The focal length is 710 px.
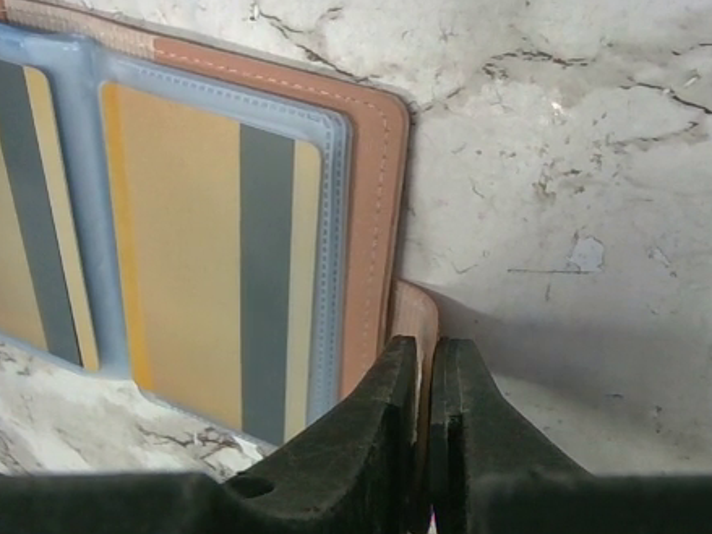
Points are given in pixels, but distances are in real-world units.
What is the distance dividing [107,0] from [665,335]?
13.8 centimetres

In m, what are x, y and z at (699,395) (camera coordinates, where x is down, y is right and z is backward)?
(0.026, 0.068, -0.131)

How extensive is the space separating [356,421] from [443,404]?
14mm

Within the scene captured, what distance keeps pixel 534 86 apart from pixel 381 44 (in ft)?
0.101

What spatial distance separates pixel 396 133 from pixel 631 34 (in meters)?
0.048

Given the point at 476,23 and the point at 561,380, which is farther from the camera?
the point at 561,380

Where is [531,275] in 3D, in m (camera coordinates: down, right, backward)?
(0.002, 0.035, -0.139)

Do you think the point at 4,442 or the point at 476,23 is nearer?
the point at 476,23

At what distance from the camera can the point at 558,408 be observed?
15.0 cm

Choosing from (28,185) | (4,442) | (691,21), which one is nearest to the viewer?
(691,21)

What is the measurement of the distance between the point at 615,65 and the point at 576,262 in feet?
0.126

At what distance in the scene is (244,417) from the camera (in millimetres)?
192

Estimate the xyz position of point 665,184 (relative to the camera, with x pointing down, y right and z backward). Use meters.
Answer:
(-0.015, 0.054, -0.117)

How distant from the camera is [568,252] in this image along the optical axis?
132mm

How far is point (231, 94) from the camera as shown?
0.151 metres

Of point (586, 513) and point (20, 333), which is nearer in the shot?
point (586, 513)

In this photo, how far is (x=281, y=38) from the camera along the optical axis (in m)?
0.144

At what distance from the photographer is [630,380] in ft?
0.451

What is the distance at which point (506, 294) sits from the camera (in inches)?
5.64

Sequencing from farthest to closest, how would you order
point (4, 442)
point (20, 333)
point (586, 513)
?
point (4, 442)
point (20, 333)
point (586, 513)

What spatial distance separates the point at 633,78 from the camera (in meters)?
0.112

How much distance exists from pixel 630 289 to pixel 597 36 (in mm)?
48

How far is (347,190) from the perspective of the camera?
0.480 feet
